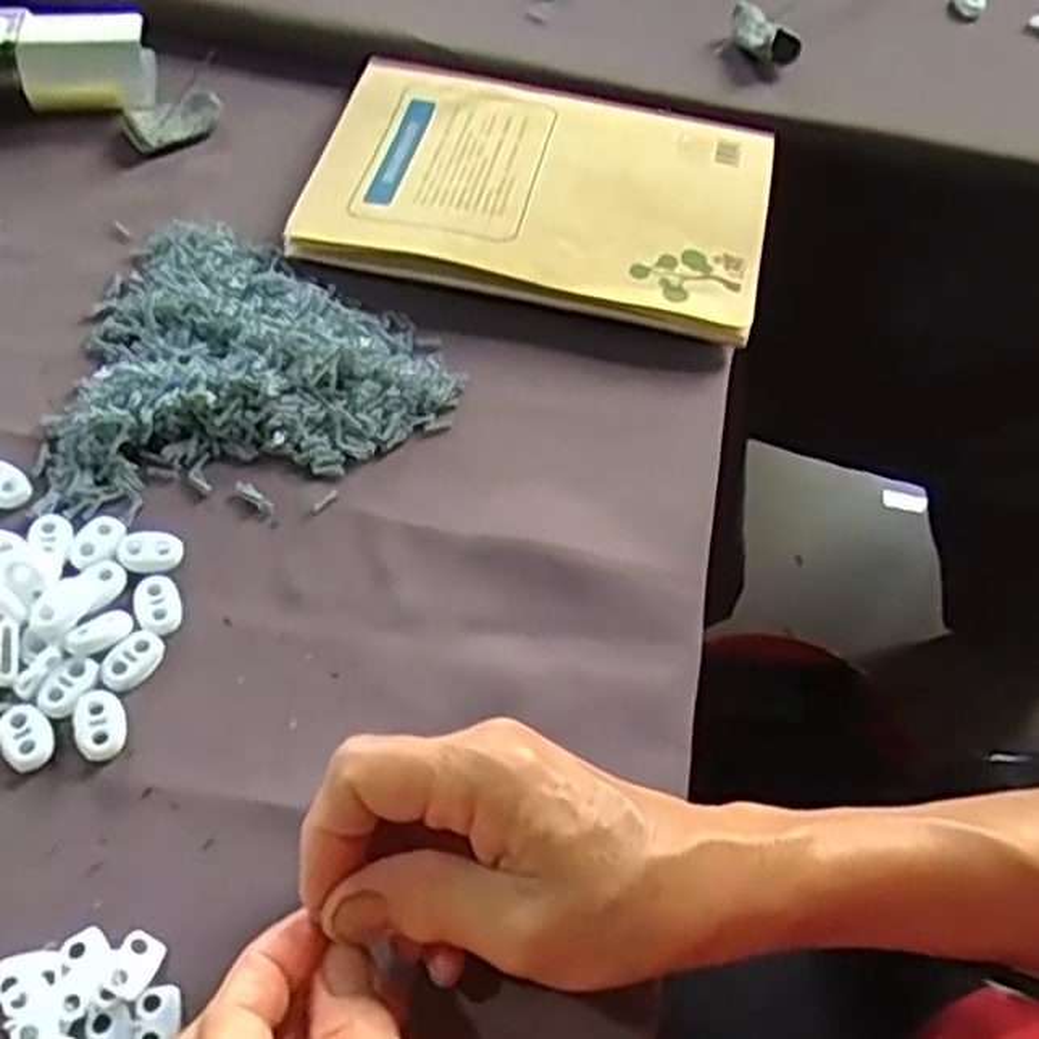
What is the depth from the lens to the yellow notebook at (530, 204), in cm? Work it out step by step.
Edges: (319, 156), (762, 245)
Real size across the line of sight: about 20.8 cm
Apparent size = sqrt((762 - 319)^2 + (245 - 156)^2) = 452 px
Focal length: about 1050 px
Distance from the camera = focal length * real size / apparent size = 1050 * 20.8 / 452 = 48.3 cm
